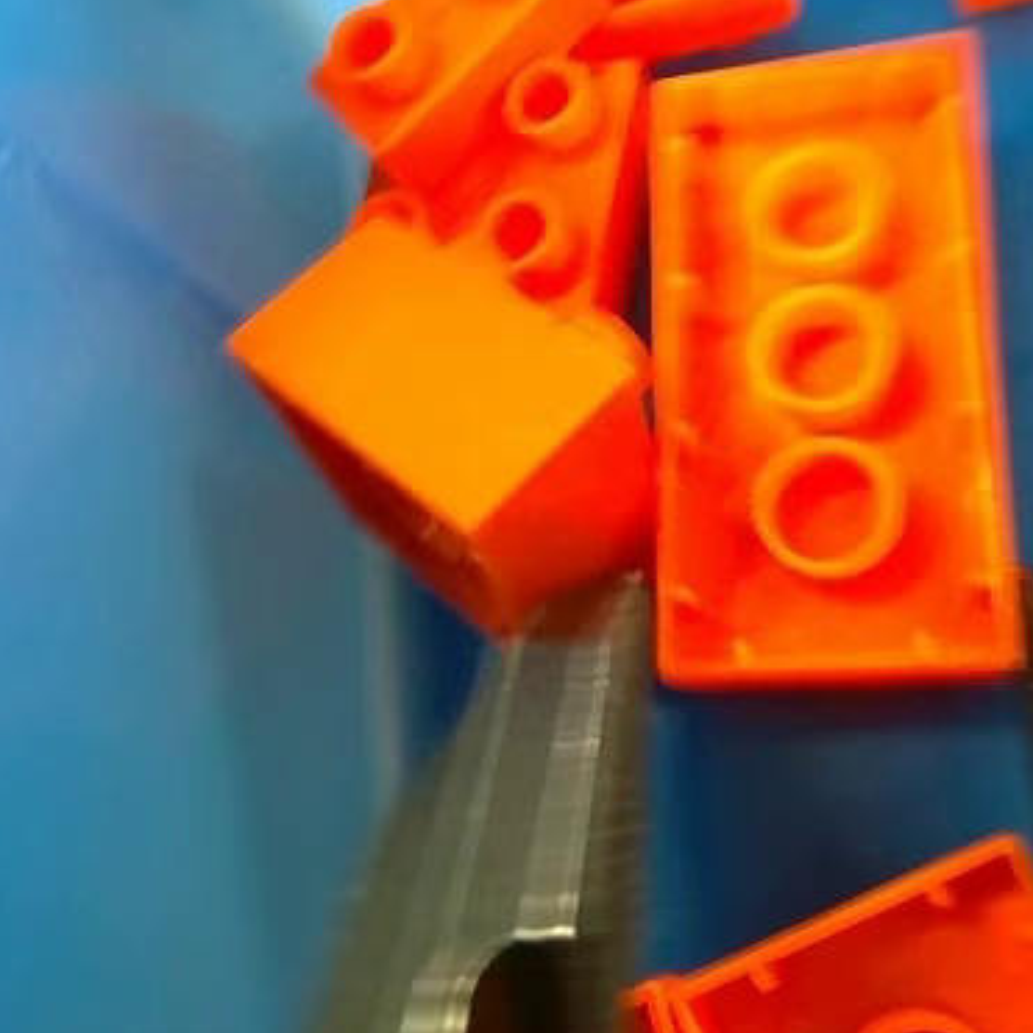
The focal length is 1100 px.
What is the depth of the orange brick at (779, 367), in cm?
10.4
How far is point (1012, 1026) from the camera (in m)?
0.090
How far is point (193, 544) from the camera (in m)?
0.101
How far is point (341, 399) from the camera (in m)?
0.093
